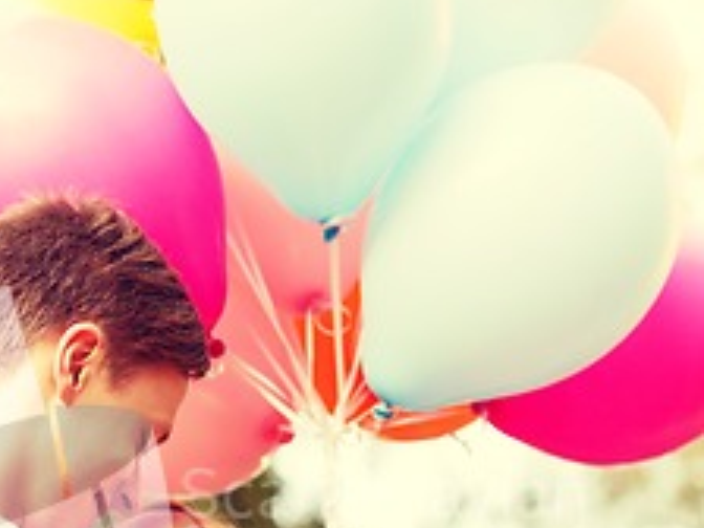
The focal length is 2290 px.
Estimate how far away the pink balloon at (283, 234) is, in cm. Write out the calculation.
Edge pixels: (219, 155), (346, 293)
Real size ≈ 22.4 cm
Apparent size = sqrt((346 - 219)^2 + (293 - 155)^2) = 188 px
Distance from the camera = focal length * real size / apparent size = 2290 * 22.4 / 188 = 272.9 cm
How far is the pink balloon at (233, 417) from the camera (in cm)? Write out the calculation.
Edge pixels: (169, 491), (269, 402)
Real size ≈ 17.6 cm
Apparent size = sqrt((269 - 169)^2 + (491 - 402)^2) = 134 px
Distance from the camera = focal length * real size / apparent size = 2290 * 17.6 / 134 = 300.8 cm
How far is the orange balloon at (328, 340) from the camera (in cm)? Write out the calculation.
Edge pixels: (358, 285), (329, 412)
Real size ≈ 16.1 cm
Apparent size = sqrt((358 - 329)^2 + (412 - 285)^2) = 130 px
Distance from the camera = focal length * real size / apparent size = 2290 * 16.1 / 130 = 283.6 cm
